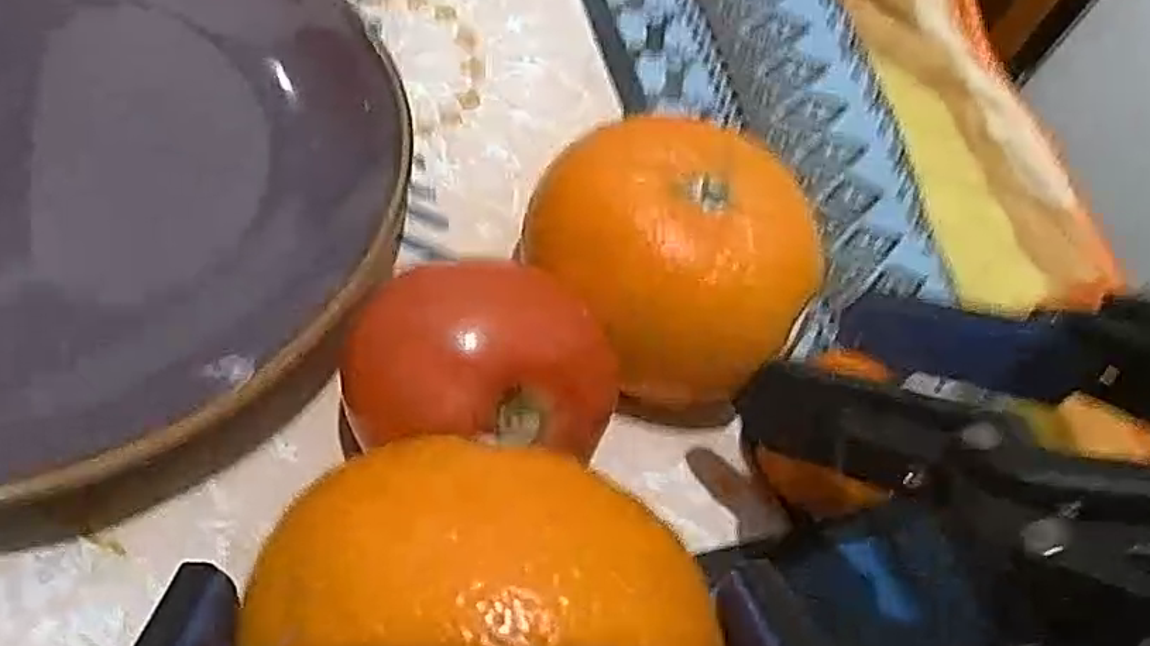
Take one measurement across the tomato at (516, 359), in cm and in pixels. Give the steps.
True size ~ 4.6 cm
Edge pixels: (342, 349), (616, 365)
Size in pixels = sqrt((616 - 342)**2 + (365 - 349)**2) = 274 px
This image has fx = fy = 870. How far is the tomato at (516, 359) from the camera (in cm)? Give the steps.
Depth = focal length * true size / size in pixels = 870 * 4.6 / 274 = 14.6 cm
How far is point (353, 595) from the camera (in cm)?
9.2
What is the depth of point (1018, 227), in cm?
24.9
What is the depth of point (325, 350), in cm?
16.9
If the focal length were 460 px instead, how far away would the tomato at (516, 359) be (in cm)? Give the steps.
Depth = focal length * true size / size in pixels = 460 * 4.6 / 274 = 7.7 cm
